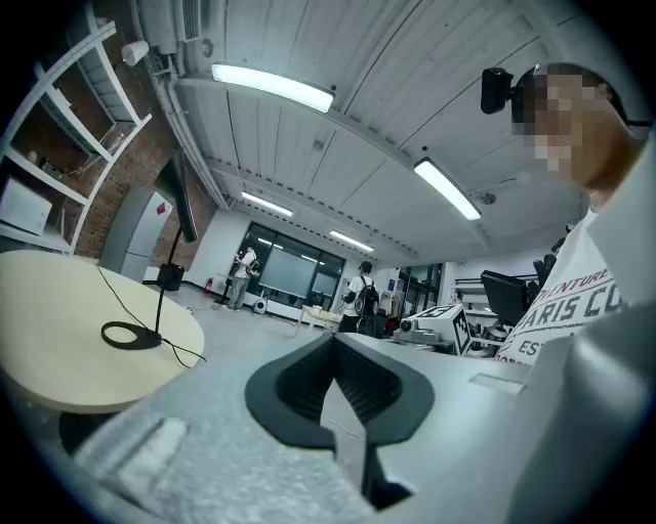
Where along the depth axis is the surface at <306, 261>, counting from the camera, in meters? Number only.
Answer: 5.12
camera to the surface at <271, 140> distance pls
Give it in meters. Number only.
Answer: 1.88
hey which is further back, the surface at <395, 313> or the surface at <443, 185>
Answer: surface at <395, 313>
